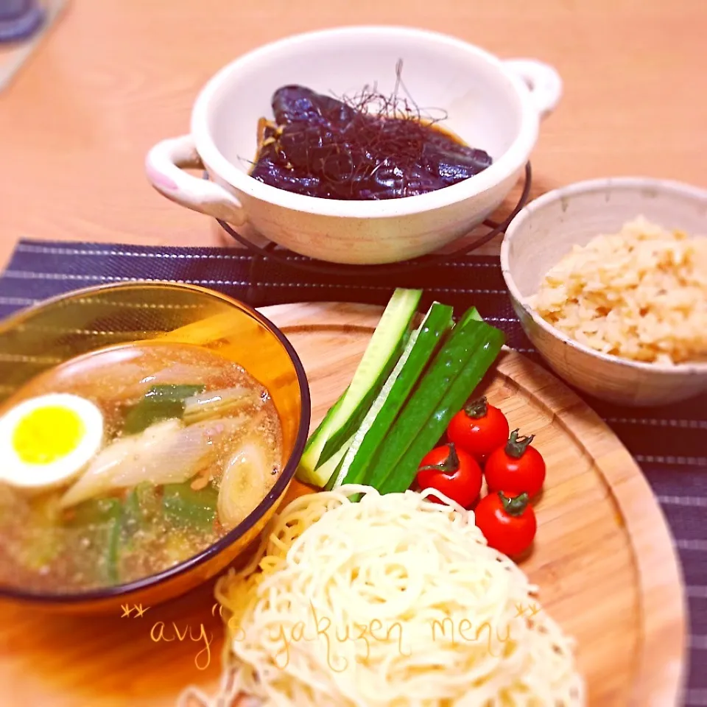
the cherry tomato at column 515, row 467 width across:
24 millimetres.
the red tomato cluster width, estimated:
60 millimetres.
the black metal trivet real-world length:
142 millimetres.
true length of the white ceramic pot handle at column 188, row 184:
52 millimetres.
